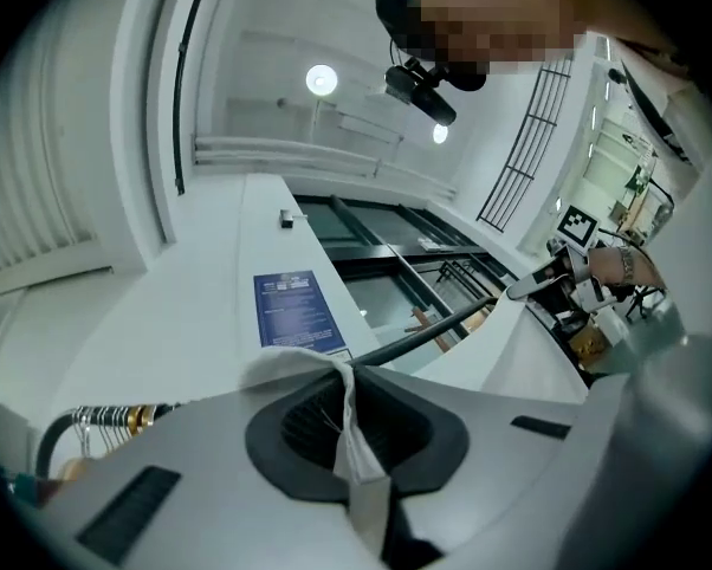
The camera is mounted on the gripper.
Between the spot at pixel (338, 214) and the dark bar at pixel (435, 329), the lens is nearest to the dark bar at pixel (435, 329).
